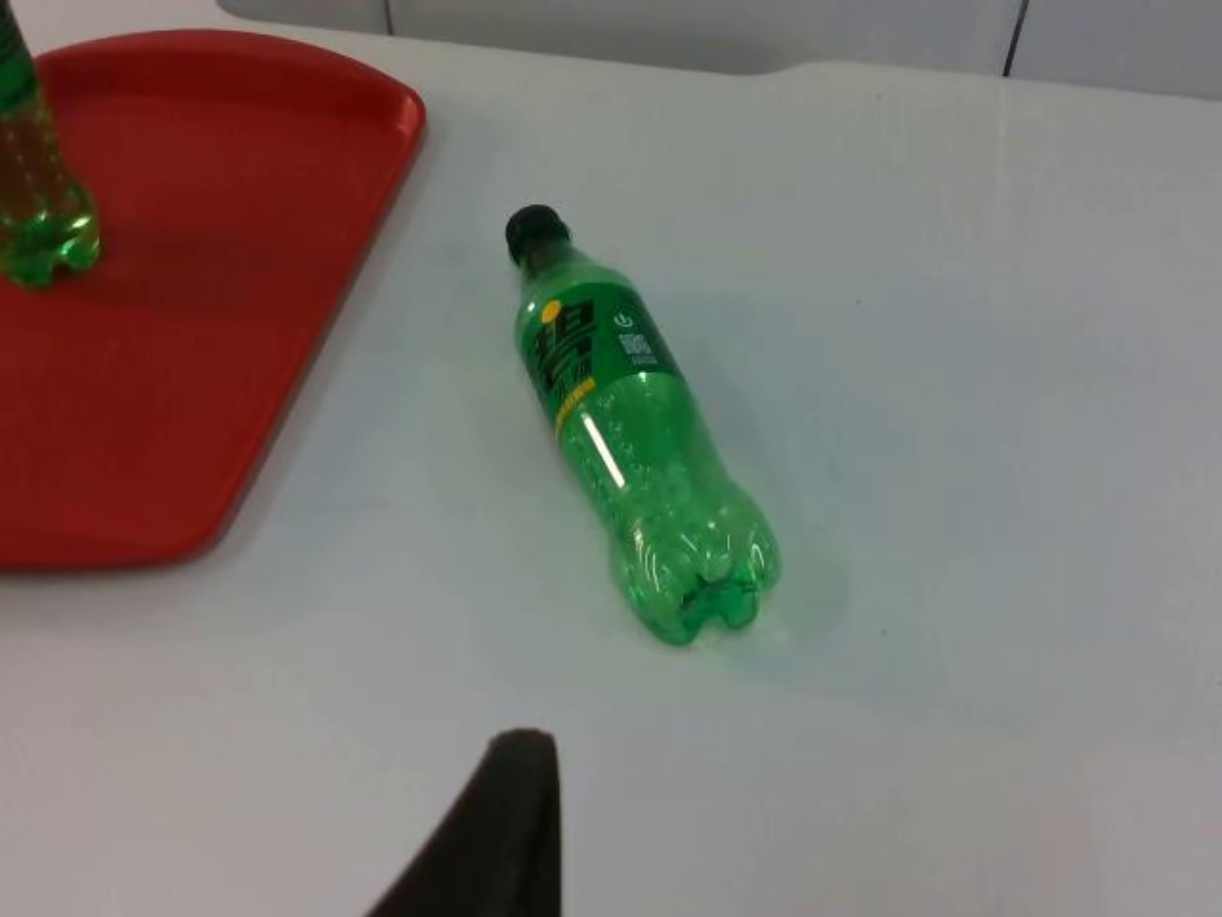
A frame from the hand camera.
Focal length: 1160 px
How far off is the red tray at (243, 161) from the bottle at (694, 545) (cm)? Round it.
approx. 39 centimetres
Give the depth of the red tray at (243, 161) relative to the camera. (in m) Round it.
approx. 0.66 metres
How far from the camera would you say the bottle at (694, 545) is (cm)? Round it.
approx. 44 centimetres
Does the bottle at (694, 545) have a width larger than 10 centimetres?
no
